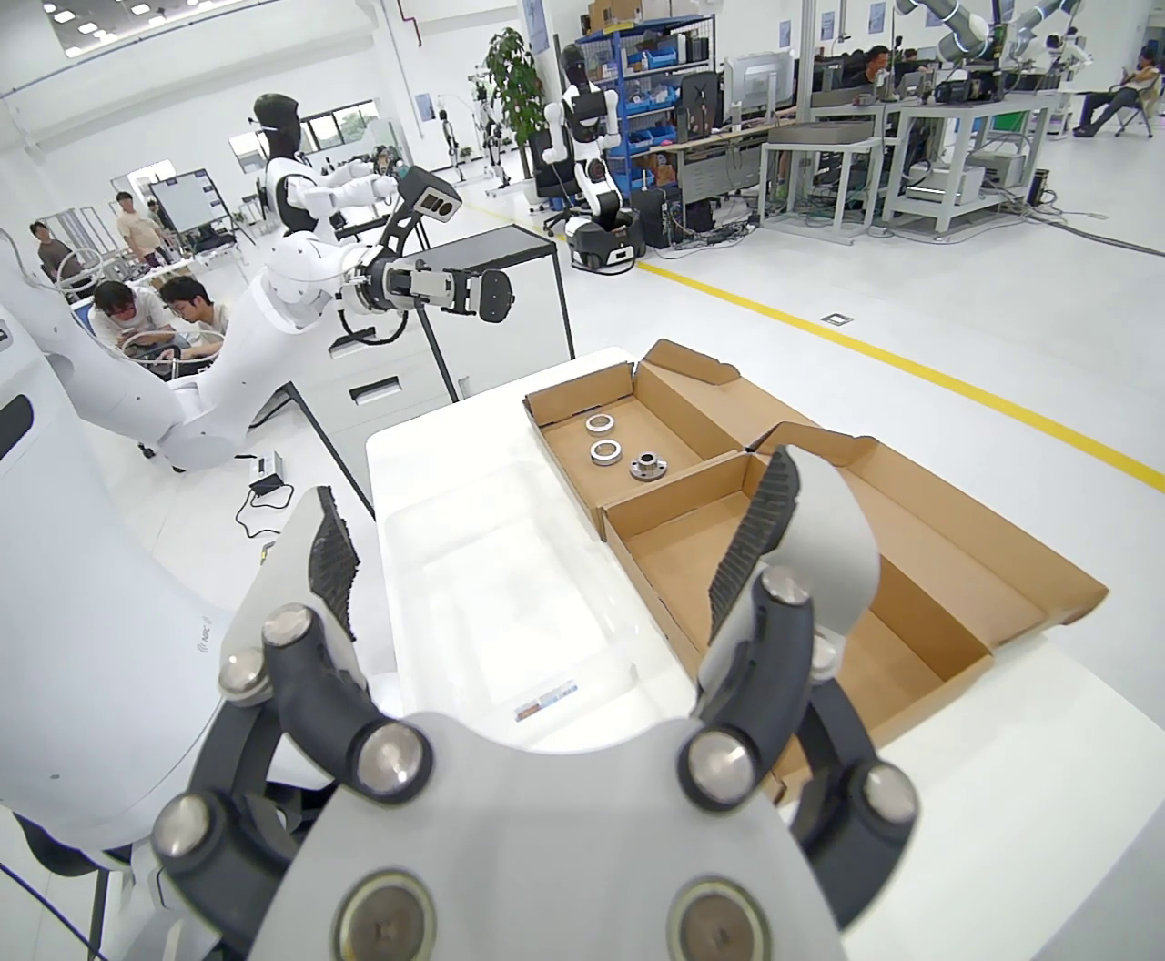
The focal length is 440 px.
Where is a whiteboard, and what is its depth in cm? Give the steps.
Pixel: (192, 201)
Opposite edges: (179, 174), (198, 225)
Size in the image = √((198 − 179)² + (225 − 174)²) = 54 px
Real size ≈ 51.5 cm
Depth = focal length × real size / size in the image = 440 × 51.5 / 54 = 419.6 cm
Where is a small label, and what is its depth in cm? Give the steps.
Pixel: (556, 695)
Opposite edges: (515, 716), (576, 685)
Size in the image = √((576 − 515)² + (716 − 685)²) = 68 px
Real size ≈ 6.8 cm
Depth = focal length × real size / size in the image = 440 × 6.8 / 68 = 44.0 cm
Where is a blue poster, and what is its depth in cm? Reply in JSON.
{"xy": [535, 41], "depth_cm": 433.6}
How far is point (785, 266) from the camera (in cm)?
312.7
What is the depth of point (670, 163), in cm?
385.0
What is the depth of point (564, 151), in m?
3.688
